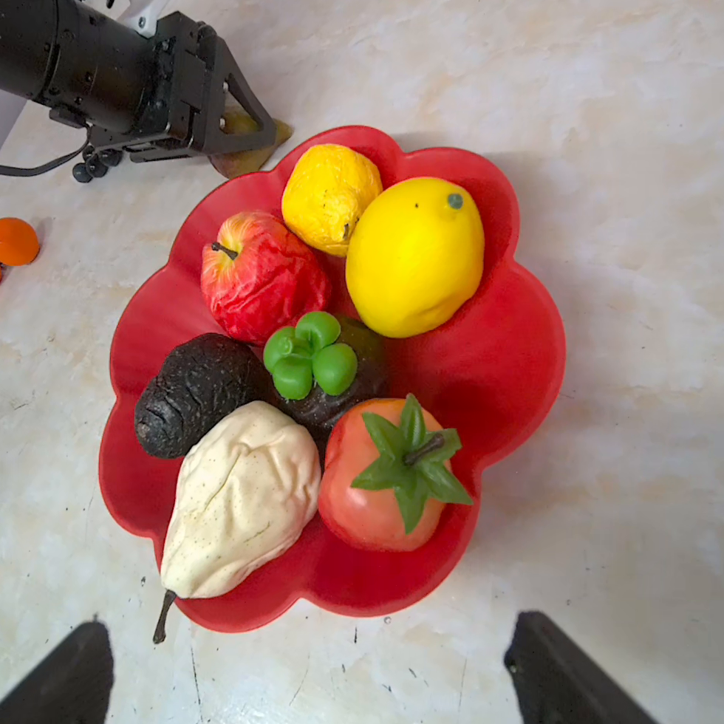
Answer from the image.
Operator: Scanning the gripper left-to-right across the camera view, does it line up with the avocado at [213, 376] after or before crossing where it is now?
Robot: before
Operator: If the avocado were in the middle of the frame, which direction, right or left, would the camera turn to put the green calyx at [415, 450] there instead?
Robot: right
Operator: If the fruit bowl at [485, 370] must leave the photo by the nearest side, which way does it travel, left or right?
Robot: right
